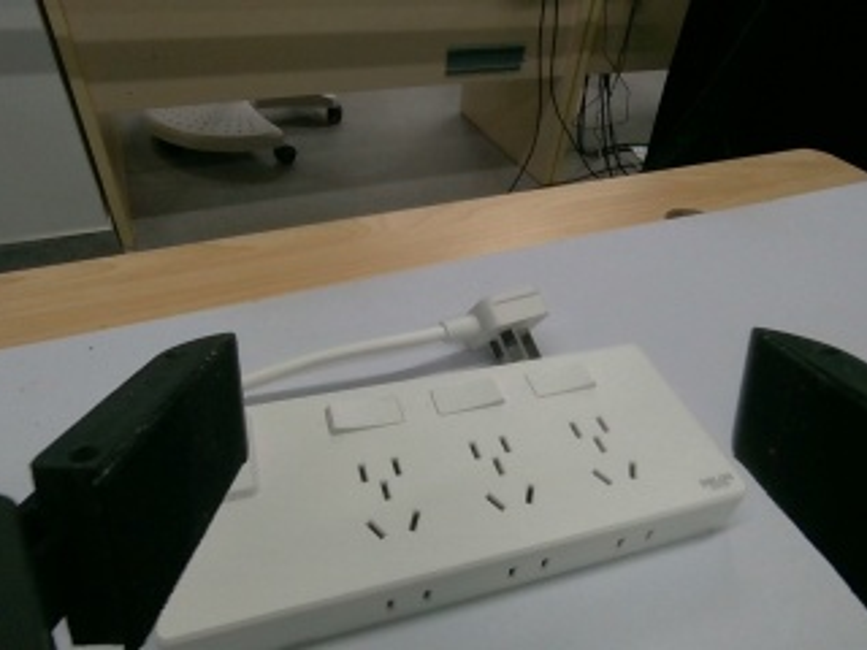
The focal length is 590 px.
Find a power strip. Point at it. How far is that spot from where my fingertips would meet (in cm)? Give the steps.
Where the fingertips would meet: pixel (476, 364), depth ≈ 11.4 cm
Power strip: pixel (440, 488), depth ≈ 21.5 cm
Forward = object depth - fingertip depth = 21.5 - 11.4 = 10.1 cm
Right of the fingertips ≈ -0.4 cm
Down from the fingertips ≈ 5.2 cm
Distance = √(forward² + right² + down²) = √(10.1² + (-0.4)² + 5.2²) = 11.4 cm
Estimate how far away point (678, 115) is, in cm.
144.2
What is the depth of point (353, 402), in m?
0.240
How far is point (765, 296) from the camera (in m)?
0.366
